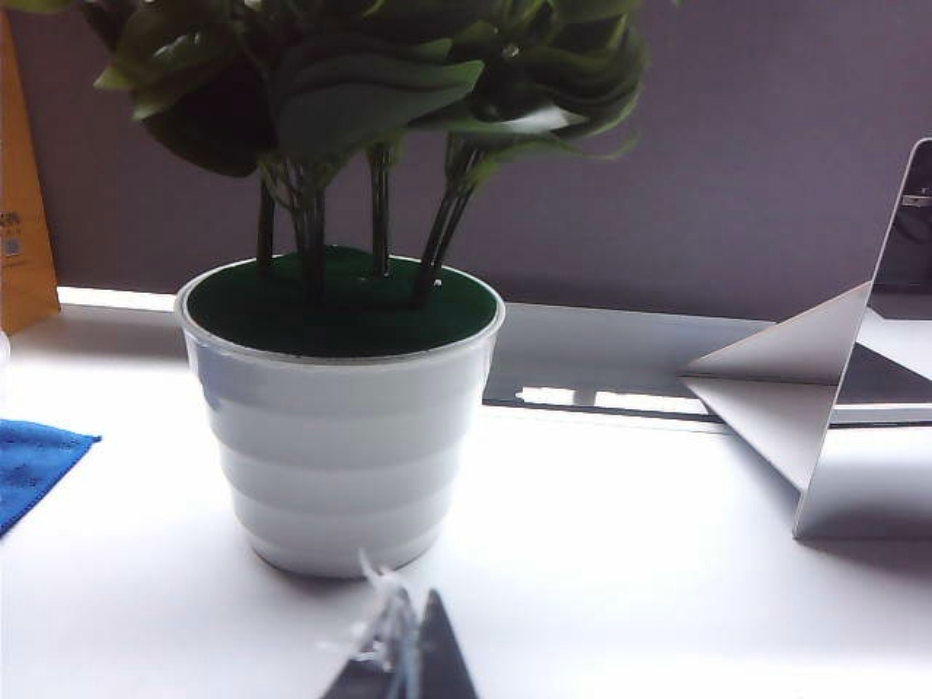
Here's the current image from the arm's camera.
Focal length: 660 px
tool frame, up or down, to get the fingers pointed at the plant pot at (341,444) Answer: down
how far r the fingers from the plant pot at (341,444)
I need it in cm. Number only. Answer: 20.4
